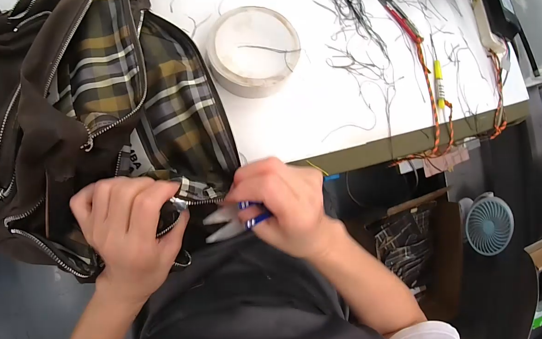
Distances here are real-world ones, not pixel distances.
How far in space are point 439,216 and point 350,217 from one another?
324 millimetres

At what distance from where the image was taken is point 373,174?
3.283ft

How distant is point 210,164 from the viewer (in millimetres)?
255

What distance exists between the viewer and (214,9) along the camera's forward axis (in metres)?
0.292

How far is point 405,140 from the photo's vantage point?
0.309 meters

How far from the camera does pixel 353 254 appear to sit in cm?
27.5

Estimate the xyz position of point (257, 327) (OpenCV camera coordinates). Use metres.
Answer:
(-0.007, 0.173, 0.279)

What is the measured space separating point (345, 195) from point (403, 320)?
75.2 cm

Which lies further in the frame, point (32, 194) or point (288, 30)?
point (288, 30)

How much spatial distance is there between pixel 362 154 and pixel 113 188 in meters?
0.251

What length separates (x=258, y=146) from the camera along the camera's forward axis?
293mm

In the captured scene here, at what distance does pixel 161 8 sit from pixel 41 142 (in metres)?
0.237

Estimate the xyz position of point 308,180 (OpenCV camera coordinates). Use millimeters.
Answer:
(31, 9, 230)

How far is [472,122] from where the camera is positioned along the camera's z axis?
1.067 ft

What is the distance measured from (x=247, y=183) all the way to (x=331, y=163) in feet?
0.409

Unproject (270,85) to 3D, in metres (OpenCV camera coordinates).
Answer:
(0.001, -0.078, 0.257)

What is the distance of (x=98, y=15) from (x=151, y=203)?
0.202 metres

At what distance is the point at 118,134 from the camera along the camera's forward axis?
0.639 ft

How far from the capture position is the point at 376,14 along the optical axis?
31.4cm
